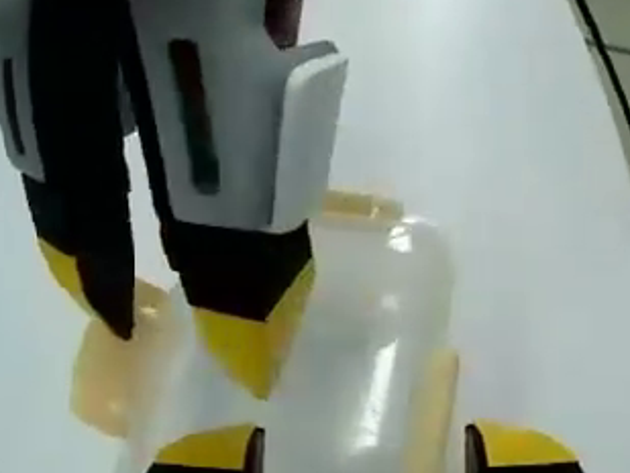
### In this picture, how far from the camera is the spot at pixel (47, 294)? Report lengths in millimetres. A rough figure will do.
273

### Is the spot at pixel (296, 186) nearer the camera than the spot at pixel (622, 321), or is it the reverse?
spot at pixel (296, 186)

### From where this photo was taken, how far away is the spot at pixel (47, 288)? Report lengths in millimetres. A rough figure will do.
275

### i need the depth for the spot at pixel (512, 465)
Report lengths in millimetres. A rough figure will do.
76

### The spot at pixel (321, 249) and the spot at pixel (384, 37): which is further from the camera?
spot at pixel (384, 37)

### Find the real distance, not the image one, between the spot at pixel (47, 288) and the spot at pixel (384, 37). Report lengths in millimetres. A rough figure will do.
346

